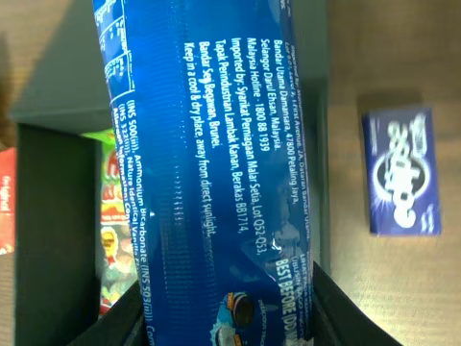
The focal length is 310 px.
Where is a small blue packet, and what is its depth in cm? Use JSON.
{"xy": [399, 133], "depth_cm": 18.7}
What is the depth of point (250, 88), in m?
0.06
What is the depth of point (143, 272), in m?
0.07
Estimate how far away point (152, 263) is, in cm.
6.4
